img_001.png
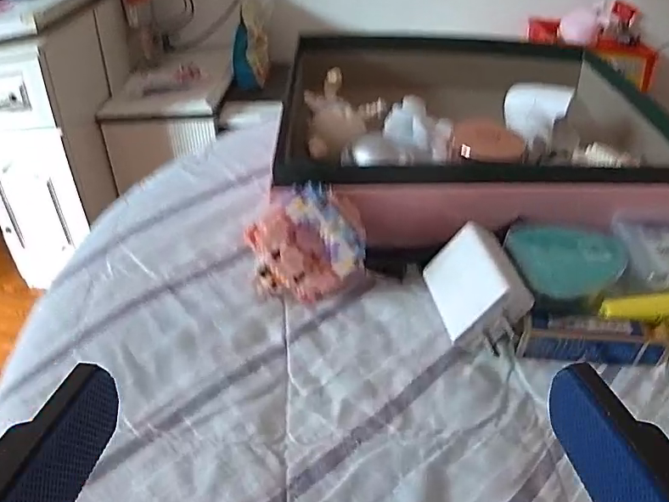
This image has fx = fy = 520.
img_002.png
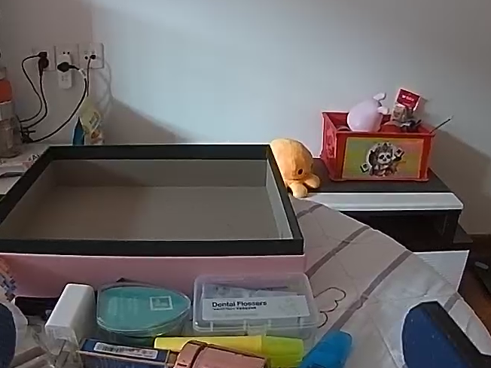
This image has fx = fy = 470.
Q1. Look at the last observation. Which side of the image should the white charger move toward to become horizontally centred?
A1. right

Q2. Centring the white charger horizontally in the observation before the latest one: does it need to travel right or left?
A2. left

